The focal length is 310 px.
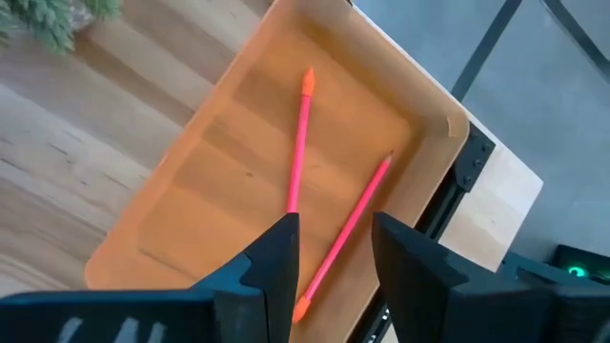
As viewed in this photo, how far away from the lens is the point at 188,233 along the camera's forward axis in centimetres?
26.3

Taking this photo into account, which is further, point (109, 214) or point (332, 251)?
point (332, 251)

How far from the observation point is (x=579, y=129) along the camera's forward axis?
1.661 m

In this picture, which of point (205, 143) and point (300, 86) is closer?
point (205, 143)

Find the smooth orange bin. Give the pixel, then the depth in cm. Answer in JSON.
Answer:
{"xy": [229, 162], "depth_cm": 26.9}

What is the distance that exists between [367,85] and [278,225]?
0.780ft

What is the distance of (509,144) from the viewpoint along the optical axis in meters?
1.514

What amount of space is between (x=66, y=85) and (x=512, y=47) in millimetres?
1787

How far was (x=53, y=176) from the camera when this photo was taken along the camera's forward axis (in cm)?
23.2

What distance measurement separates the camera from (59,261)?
236mm

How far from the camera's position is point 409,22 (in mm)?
1295

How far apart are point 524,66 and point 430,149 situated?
5.305 ft

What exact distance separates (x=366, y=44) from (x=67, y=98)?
23.8 cm

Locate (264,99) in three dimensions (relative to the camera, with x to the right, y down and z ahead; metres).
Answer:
(-0.041, -0.064, 0.274)

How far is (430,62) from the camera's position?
1.340 metres

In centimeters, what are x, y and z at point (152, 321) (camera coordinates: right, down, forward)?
(-1.8, 1.7, 3.5)

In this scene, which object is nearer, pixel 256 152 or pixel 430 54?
pixel 256 152

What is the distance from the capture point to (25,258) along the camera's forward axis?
23.0cm
